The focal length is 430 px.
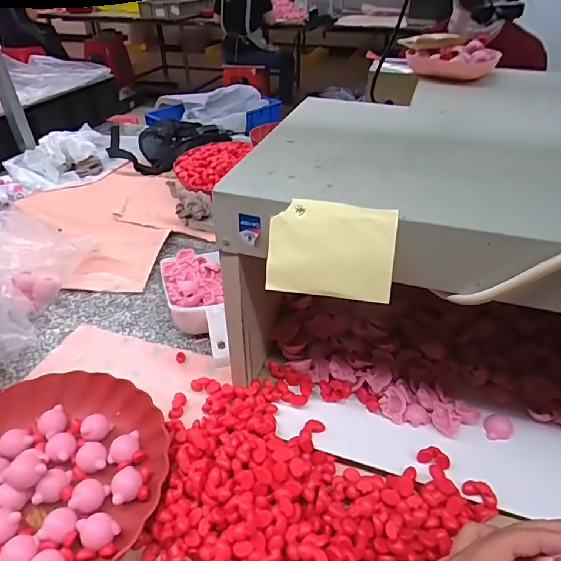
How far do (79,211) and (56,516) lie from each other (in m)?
0.629

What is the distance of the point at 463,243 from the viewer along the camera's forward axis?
0.331 meters

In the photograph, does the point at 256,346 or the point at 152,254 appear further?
the point at 152,254

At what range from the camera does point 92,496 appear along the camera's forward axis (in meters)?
0.412

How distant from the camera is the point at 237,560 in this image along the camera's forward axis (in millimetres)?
363

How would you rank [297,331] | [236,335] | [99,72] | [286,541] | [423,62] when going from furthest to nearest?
[99,72] > [423,62] > [297,331] > [236,335] > [286,541]

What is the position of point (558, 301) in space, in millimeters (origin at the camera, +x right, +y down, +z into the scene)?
(203, 16, 316)

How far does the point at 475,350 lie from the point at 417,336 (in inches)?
2.83

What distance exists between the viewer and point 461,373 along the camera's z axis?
1.699 ft

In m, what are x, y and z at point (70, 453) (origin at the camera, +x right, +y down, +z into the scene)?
(-0.219, 0.180, 0.452)

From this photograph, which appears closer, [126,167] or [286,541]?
[286,541]

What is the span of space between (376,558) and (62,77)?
49.76 inches

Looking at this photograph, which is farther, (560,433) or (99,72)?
(99,72)

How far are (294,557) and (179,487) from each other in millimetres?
123

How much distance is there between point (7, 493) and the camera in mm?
409

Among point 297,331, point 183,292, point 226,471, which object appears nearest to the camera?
point 226,471

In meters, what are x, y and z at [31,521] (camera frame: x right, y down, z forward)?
(-0.237, 0.230, 0.413)

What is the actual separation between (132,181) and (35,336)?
0.520m

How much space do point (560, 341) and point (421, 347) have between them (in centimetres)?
16.5

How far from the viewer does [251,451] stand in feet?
1.367

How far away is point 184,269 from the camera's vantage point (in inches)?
25.84

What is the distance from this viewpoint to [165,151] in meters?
1.113

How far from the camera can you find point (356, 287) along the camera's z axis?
1.123 ft
